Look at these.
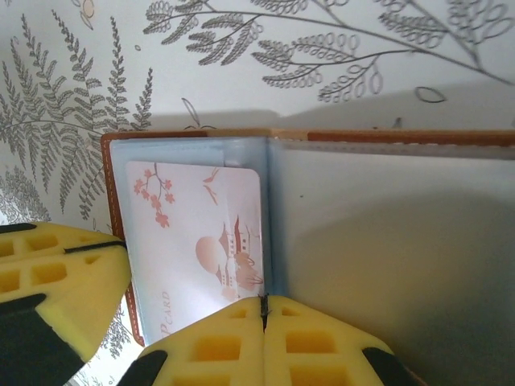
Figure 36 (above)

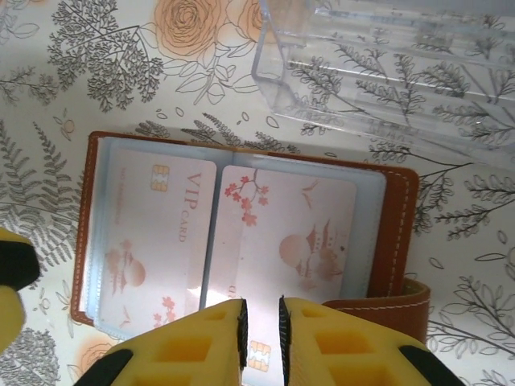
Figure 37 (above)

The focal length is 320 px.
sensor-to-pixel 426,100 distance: 119 mm
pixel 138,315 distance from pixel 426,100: 154 mm
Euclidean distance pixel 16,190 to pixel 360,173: 200 mm
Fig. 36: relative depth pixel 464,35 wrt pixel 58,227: -65 mm
